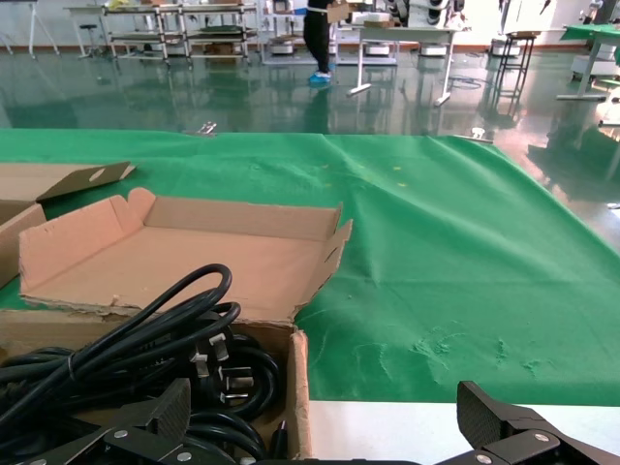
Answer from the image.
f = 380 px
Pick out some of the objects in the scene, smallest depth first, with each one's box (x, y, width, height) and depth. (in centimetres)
1. black power cable: [0, 264, 283, 196], 22.4 cm
2. white table: [309, 401, 311, 63], 24.1 cm
3. open cardboard box: [0, 188, 352, 269], 37.4 cm
4. green tablecloth: [0, 130, 620, 275], 38.8 cm
5. open cardboard box: [0, 162, 134, 126], 55.8 cm
6. white table: [348, 27, 109, 80], 284.4 cm
7. black stool: [497, 31, 43, 62], 375.4 cm
8. black stool: [79, 24, 22, 34], 513.0 cm

